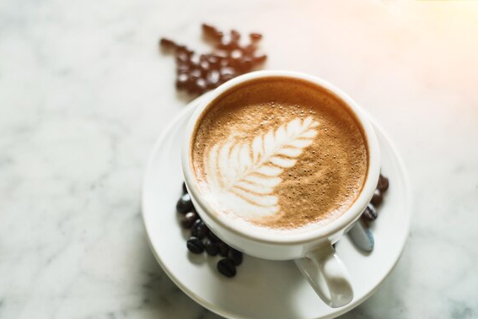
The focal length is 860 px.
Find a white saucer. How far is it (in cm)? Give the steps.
Location: (254, 274)
Endpoints: (147, 231), (393, 267)
Size in pixels = sqrt((393 - 147)**2 + (267 - 231)**2) = 249 px
Real size ~ 13.9 cm
Distance = focal length * real size / size in pixels = 860 * 13.9 / 249 = 48.0 cm
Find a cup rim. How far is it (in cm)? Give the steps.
Location: (291, 232)
Endpoints: (183, 148), (375, 185)
Size in pixels = sqrt((375 - 183)**2 + (185 - 148)**2) = 196 px
Real size ~ 10.2 cm
Distance = focal length * real size / size in pixels = 860 * 10.2 / 196 = 44.8 cm
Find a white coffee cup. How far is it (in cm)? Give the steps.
Location: (303, 240)
Endpoints: (220, 86), (346, 304)
Size in pixels = sqrt((346 - 220)**2 + (304 - 86)**2) = 252 px
Real size ~ 13.0 cm
Distance = focal length * real size / size in pixels = 860 * 13.0 / 252 = 44.4 cm
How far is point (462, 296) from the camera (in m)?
0.51
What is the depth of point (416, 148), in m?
0.57
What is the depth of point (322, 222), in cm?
45.5
